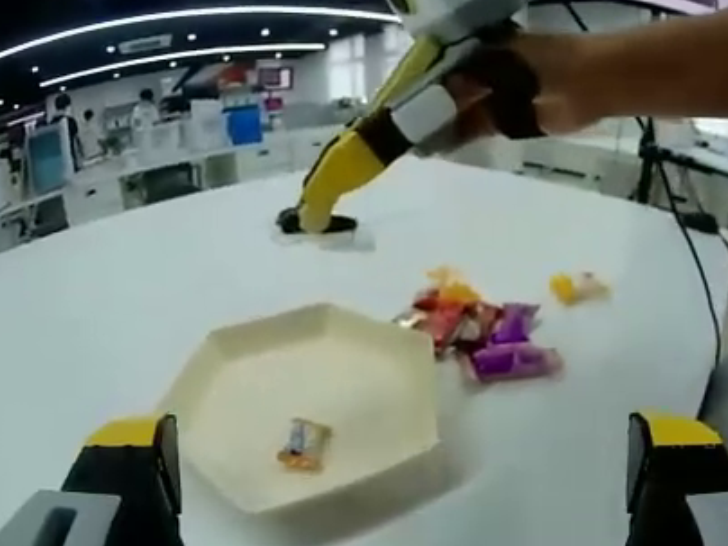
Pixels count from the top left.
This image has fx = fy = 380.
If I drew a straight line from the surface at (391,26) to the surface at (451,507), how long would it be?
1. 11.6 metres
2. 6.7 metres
2.
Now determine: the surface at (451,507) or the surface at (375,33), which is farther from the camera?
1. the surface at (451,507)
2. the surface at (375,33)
2.
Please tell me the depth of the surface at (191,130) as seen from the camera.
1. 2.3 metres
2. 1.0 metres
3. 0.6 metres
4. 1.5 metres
1.
